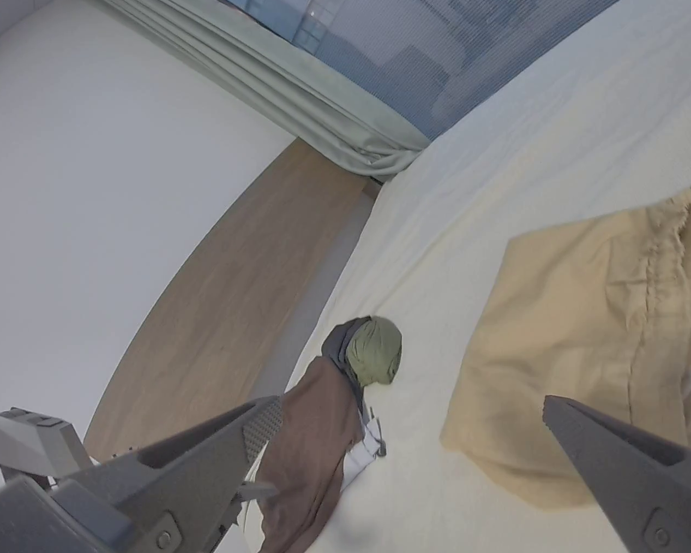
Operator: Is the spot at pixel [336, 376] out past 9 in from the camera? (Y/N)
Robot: Y
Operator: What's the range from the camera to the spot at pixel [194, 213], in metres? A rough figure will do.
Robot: Depth: 1.01 m.
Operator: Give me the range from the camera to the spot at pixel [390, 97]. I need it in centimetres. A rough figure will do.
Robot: Approximately 107 cm.
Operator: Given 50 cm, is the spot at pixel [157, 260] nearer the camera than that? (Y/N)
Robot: N
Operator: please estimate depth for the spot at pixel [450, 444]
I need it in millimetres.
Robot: Its depth is about 219 mm.
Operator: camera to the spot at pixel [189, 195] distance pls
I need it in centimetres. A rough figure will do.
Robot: It's 102 cm away.
